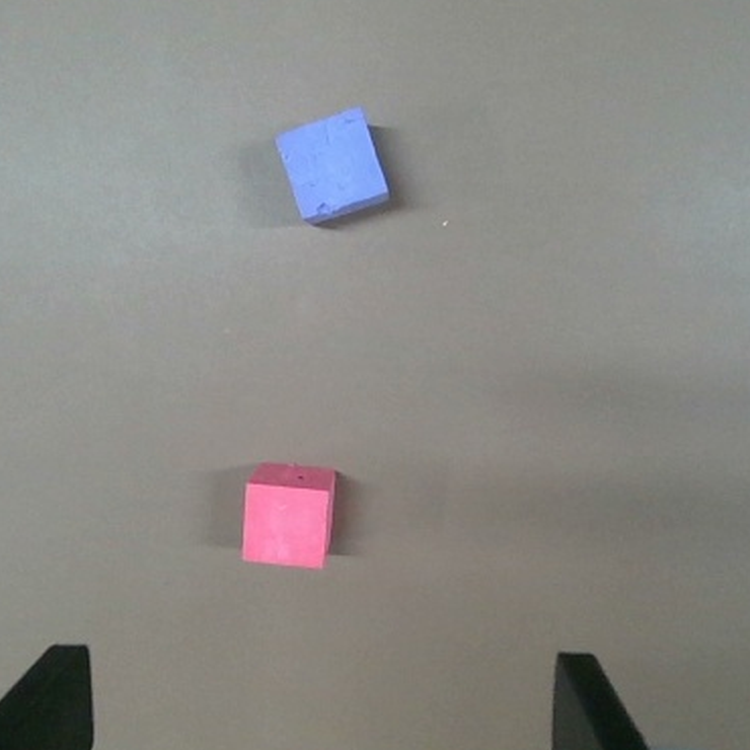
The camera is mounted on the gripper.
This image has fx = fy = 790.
How much does the wrist need to advance for the fingertips to be even with the red-pink cube located at (x=288, y=497)?
1. 55.0cm 2. 39.3cm 3. 77.1cm 4. 28.1cm
=> 2
Lateral offset, tool tip to the red-pink cube located at (x=288, y=497)?
1. right: 5.0cm 2. left: 5.0cm
=> 2
how far from the purple-blue cube located at (x=329, y=157) are the gripper tips right now
1. 73.8cm 2. 128.9cm 3. 42.3cm 4. 225.1cm
=> 3
